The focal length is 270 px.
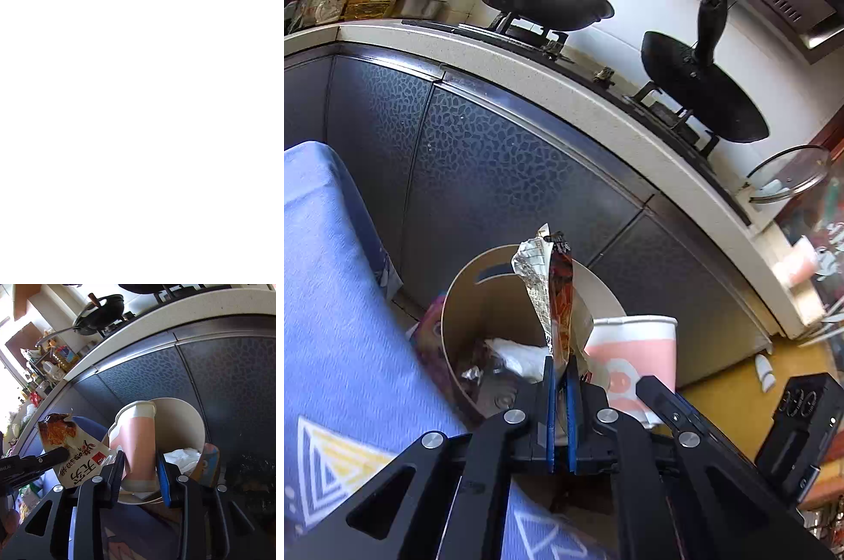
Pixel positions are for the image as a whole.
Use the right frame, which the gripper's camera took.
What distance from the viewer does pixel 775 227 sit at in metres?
0.52

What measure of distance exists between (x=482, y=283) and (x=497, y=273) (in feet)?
0.07

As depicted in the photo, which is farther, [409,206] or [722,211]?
[409,206]

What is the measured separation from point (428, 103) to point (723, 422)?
80.2 cm

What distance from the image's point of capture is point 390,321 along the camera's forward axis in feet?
0.45

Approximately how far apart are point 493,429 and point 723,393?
577 mm

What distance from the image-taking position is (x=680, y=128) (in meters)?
0.40

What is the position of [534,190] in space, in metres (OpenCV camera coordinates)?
(-0.044, -0.133, 0.371)

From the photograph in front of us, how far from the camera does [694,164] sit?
32.1 cm

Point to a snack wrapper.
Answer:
(557, 296)

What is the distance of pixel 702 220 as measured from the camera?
301 mm

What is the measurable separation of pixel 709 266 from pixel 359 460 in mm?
440

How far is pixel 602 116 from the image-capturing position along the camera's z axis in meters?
0.27

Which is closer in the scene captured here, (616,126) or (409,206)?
(616,126)

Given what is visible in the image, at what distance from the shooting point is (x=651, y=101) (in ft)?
1.48

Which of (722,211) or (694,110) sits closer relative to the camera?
(722,211)

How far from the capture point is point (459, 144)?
0.35m

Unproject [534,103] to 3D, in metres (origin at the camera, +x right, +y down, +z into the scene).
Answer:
(-0.036, -0.227, 0.283)
